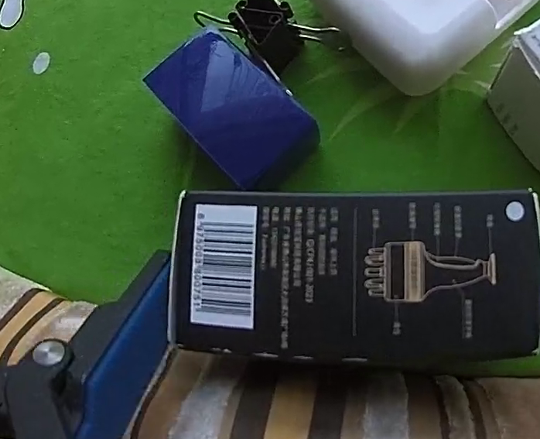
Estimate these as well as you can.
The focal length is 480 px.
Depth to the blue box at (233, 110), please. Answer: The blue box at (233, 110) appears at a camera distance of 0.130 meters.
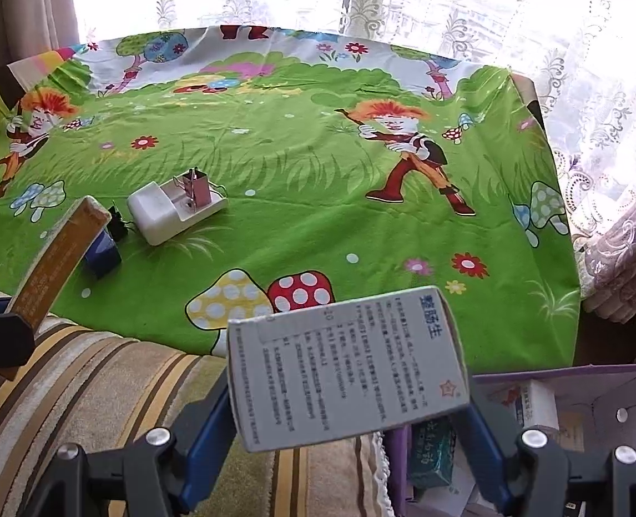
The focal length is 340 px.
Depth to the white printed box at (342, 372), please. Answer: The white printed box at (342, 372) appears at a camera distance of 0.091 meters.
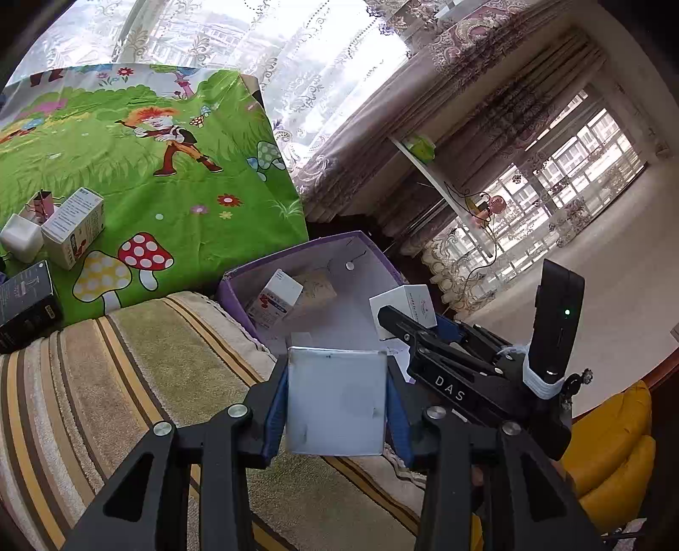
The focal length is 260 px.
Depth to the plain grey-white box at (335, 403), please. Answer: The plain grey-white box at (335, 403) appears at a camera distance of 0.095 meters.
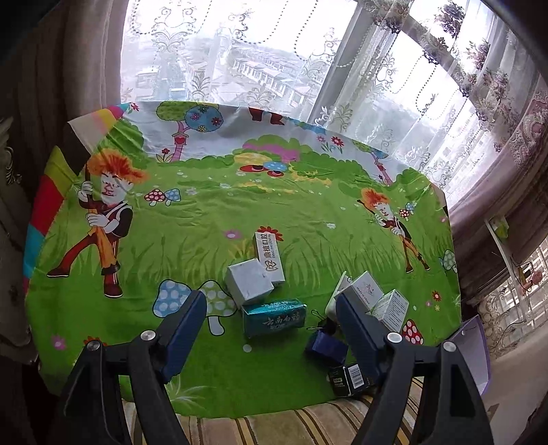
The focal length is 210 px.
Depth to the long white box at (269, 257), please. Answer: The long white box at (269, 257) appears at a camera distance of 0.285 meters.
